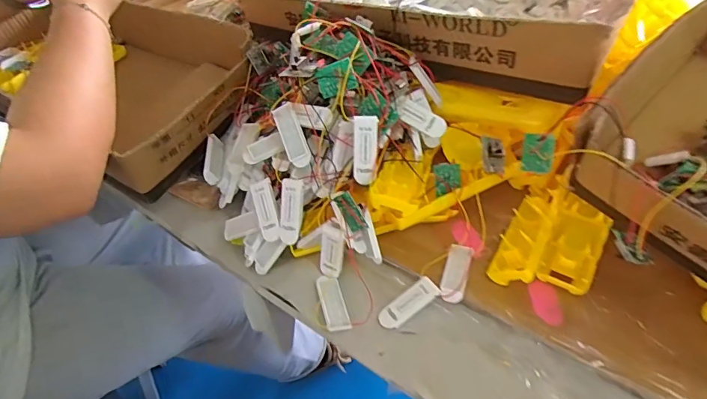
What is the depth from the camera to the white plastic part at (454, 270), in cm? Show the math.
Edges: (462, 245), (448, 302)
Real size across the view: about 5.3 cm
Apparent size = sqrt((462 - 448)^2 + (302 - 245)^2) = 59 px
Focal length: about 430 px
Depth = focal length * real size / apparent size = 430 * 5.3 / 59 = 38.6 cm
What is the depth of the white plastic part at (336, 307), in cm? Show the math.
Edges: (324, 275), (340, 331)
Real size across the view: about 5.1 cm
Apparent size = sqrt((340 - 324)^2 + (331 - 275)^2) = 58 px
Depth = focal length * real size / apparent size = 430 * 5.1 / 58 = 37.8 cm
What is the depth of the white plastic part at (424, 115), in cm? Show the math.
Edges: (397, 101), (446, 131)
Real size across the view: about 5.2 cm
Apparent size = sqrt((446 - 397)^2 + (131 - 101)^2) = 57 px
Depth = focal length * real size / apparent size = 430 * 5.2 / 57 = 39.2 cm
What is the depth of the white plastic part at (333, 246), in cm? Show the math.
Edges: (334, 224), (330, 277)
Real size across the view: about 4.8 cm
Apparent size = sqrt((334 - 330)^2 + (277 - 224)^2) = 53 px
Depth = focal length * real size / apparent size = 430 * 4.8 / 53 = 38.9 cm
